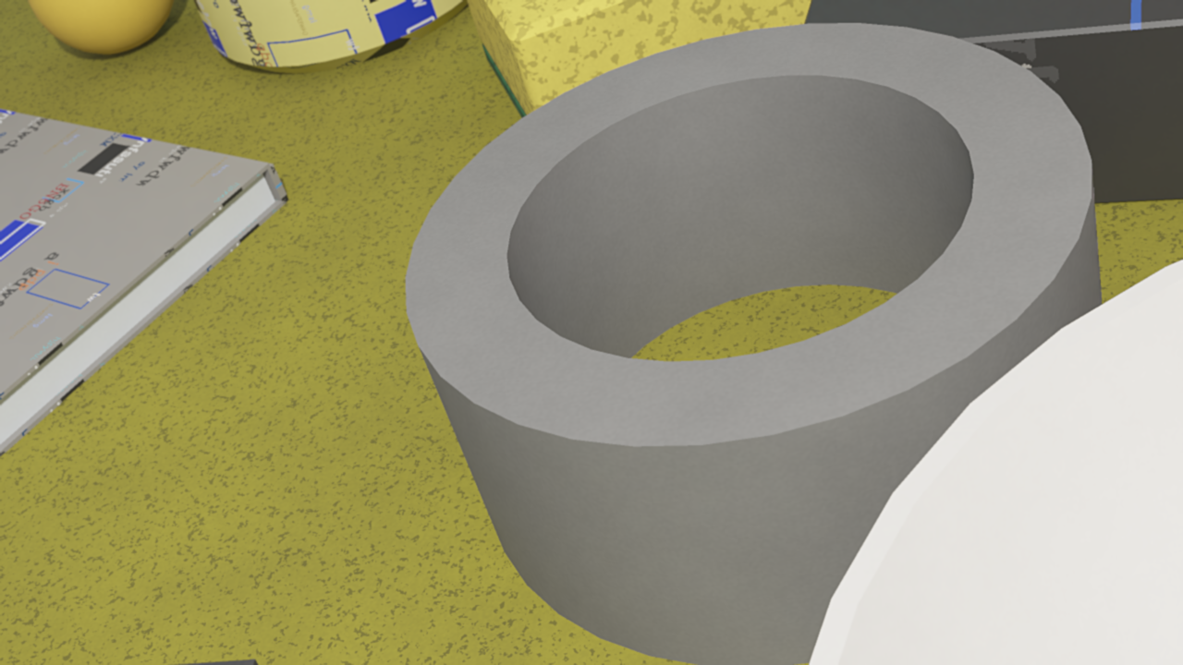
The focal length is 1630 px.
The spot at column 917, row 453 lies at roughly 0.226 m from the camera.
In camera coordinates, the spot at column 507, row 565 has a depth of 0.281 m.
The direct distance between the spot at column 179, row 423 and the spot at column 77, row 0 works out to 0.176 m.
